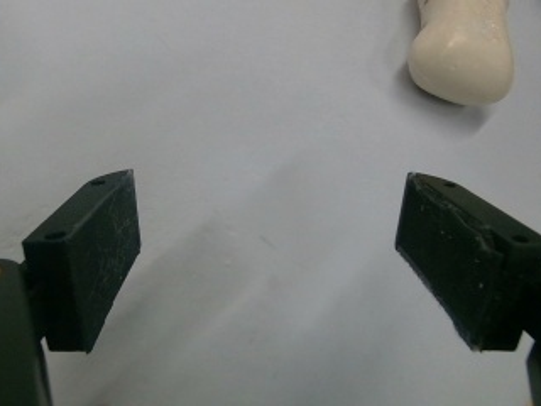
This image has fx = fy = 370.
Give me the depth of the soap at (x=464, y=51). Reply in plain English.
The soap at (x=464, y=51) sits about 17.2 centimeters away.
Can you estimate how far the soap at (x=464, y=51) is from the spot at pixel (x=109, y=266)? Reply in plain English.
Roughly 17.5 centimeters in a straight line.
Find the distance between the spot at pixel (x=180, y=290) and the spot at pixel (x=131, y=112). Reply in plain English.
7.8 centimeters
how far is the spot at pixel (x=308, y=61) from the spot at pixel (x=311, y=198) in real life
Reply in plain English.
It's about 7.7 centimeters.
